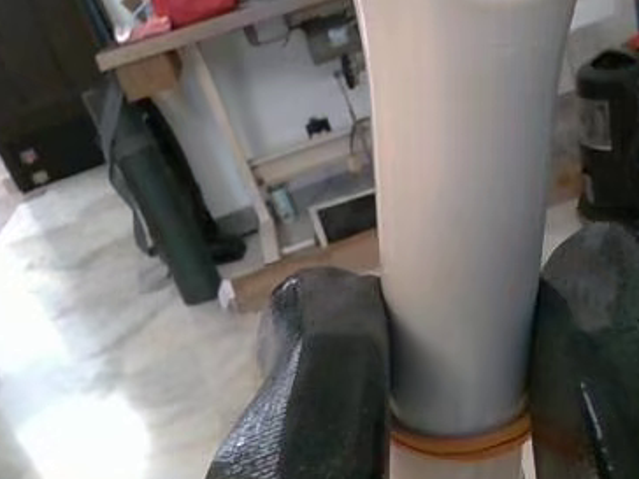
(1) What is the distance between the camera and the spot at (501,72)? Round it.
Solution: 7 centimetres
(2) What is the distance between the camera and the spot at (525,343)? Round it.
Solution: 9 centimetres
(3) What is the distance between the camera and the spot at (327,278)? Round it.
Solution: 10 centimetres
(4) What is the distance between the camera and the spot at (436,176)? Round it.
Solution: 8 centimetres
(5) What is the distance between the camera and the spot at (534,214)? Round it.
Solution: 8 centimetres
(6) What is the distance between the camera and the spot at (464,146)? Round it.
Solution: 7 centimetres
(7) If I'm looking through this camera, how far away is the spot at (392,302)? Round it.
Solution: 9 centimetres
